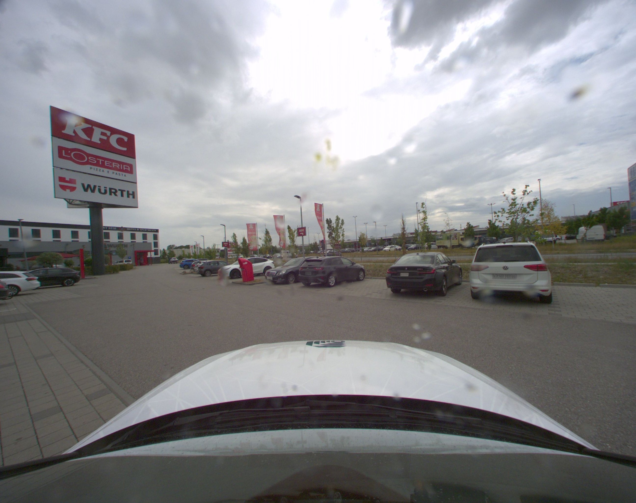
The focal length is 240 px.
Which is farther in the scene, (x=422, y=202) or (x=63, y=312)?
(x=422, y=202)

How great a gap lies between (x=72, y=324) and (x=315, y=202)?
1871cm

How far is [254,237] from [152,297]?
81.3 ft

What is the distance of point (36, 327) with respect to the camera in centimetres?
616

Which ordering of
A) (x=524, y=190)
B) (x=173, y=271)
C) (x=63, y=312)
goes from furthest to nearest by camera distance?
(x=173, y=271), (x=524, y=190), (x=63, y=312)

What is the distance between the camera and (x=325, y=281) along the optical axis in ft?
36.4

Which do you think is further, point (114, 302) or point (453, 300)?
point (114, 302)

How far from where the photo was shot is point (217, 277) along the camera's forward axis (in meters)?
21.5

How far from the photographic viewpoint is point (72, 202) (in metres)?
32.5

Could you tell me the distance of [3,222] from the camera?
65.6m

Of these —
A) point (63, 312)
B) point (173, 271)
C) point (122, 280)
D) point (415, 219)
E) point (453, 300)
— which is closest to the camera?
point (453, 300)

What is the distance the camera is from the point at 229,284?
14769 millimetres

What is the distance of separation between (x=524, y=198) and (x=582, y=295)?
7509 millimetres

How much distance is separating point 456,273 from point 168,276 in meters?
26.5

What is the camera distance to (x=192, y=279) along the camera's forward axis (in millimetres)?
19648

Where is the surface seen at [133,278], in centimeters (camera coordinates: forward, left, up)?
(2460, 1954, -293)

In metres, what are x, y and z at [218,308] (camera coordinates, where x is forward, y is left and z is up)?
(7.53, 3.28, -1.81)

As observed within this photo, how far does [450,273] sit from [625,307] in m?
3.93

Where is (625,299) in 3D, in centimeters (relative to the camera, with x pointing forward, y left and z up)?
(608, -774, -125)

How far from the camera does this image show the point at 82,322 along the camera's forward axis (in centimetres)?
649

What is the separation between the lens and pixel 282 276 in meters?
12.9

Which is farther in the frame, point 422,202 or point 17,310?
point 422,202

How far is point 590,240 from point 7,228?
429 feet
